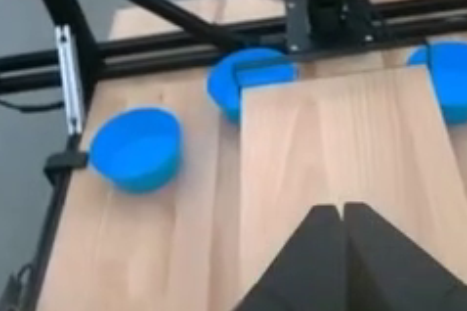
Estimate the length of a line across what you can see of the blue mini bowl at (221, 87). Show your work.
Real span ≈ 11.2 cm
Edge pixels: (215, 103), (280, 53)
Apparent span = √((280 - 215)² + (103 - 53)²) = 82 px
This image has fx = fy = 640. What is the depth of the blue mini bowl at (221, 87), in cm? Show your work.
Depth = focal length · real span / apparent span = 640 · 11.2 / 82 = 87.4 cm
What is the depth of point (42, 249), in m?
0.751
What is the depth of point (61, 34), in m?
0.886
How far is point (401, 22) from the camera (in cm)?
92.8
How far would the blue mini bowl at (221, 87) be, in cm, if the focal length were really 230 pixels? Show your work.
Depth = focal length · real span / apparent span = 230 · 11.2 / 82 = 31.4 cm
